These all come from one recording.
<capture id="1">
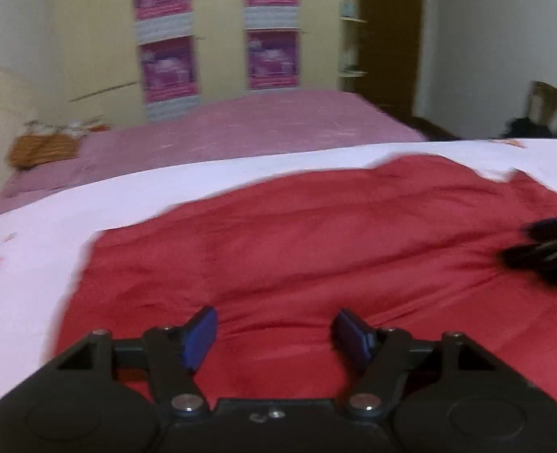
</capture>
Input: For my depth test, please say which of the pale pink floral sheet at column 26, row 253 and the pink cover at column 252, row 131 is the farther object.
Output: the pink cover
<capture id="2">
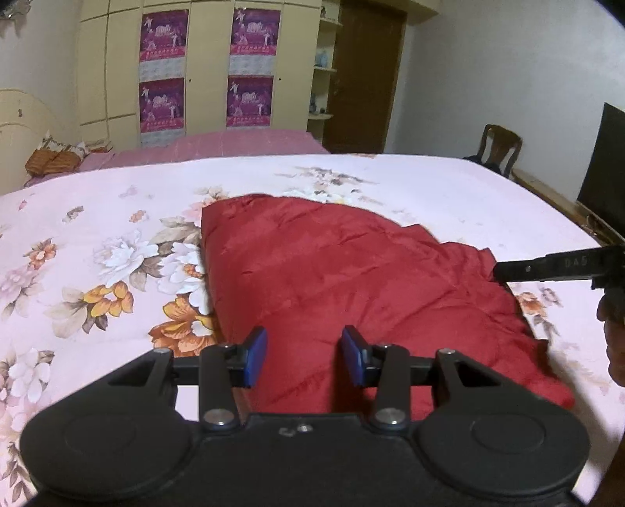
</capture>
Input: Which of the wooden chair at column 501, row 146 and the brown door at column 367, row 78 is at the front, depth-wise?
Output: the wooden chair
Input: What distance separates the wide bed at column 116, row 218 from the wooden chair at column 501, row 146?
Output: 246.8 cm
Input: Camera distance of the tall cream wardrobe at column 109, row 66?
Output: 145.9 cm
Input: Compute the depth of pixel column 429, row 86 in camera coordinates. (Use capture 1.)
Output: 263.9 cm
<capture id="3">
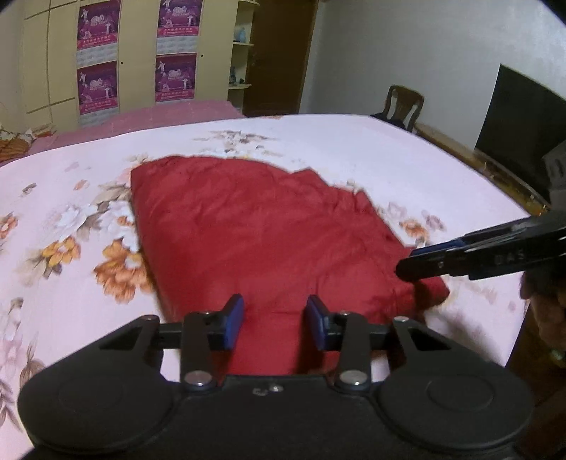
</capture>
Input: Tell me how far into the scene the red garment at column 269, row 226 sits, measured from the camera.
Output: 20.6 cm
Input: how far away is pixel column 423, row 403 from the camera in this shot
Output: 4.9 cm
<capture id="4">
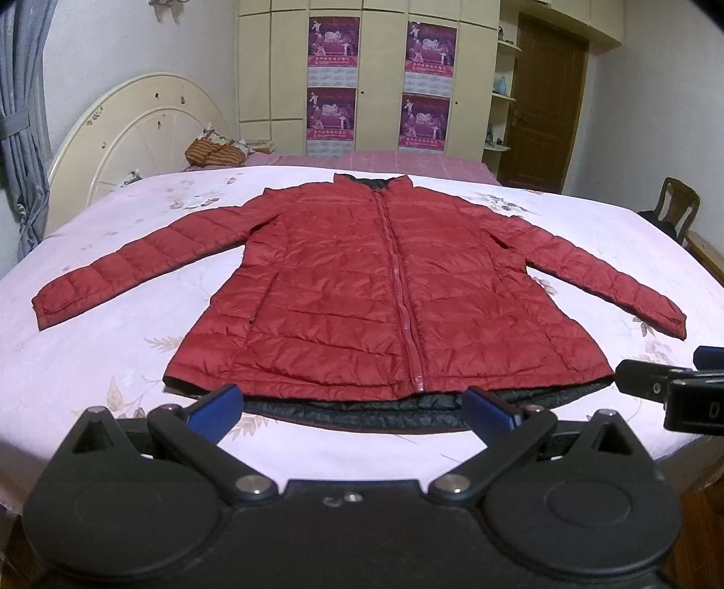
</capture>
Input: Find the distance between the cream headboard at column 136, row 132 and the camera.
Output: 112.0 cm
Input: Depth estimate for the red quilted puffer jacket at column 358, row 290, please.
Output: 39.6 cm
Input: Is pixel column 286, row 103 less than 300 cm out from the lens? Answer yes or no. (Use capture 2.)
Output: yes
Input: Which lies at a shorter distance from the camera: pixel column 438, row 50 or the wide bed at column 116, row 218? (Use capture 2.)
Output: the wide bed at column 116, row 218
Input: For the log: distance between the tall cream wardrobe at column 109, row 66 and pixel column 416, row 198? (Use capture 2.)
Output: 243.5 cm
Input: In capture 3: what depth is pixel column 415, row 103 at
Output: 184.2 cm
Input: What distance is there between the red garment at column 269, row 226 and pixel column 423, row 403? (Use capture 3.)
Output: 17.0 cm
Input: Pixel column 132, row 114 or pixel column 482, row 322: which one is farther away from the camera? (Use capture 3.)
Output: pixel column 132, row 114
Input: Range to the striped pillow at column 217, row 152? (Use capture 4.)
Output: 171.5 cm
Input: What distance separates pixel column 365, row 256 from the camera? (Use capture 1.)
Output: 15.1 cm
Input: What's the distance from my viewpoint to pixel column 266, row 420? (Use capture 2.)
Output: 6.6 cm
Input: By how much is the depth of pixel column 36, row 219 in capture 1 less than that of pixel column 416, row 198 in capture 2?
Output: 24.9 cm
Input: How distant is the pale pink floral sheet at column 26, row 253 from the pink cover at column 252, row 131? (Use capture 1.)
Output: 107.1 cm
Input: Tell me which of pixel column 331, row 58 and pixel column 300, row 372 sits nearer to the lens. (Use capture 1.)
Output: pixel column 300, row 372
